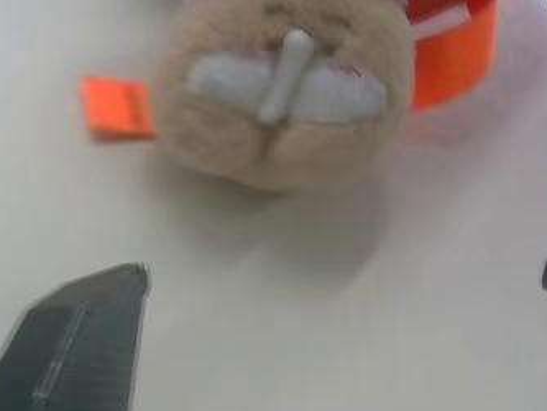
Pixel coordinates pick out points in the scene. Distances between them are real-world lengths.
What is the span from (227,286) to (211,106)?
52 millimetres

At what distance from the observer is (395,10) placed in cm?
18.3

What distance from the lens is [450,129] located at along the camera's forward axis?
0.260 metres

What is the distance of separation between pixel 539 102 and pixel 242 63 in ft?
0.545

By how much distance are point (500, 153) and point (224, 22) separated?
136 mm

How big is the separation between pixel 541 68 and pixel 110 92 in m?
0.197

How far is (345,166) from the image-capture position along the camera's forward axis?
19.1cm

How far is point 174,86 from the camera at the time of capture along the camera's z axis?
0.594 ft

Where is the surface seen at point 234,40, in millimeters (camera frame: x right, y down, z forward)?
(-11, -45, 177)

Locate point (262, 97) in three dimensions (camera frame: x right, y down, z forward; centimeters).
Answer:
(-0.3, -2.9, 17.9)

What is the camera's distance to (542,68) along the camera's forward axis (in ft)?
0.991

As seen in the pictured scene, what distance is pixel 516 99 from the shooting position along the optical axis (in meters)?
0.283

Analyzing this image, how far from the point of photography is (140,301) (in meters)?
0.098

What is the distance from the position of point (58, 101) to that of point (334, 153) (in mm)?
97

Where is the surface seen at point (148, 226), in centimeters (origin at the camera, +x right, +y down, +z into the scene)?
(-3.8, 0.6, 19.7)

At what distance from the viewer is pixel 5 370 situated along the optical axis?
0.220ft

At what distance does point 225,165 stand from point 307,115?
0.094 feet

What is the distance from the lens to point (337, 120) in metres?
0.181
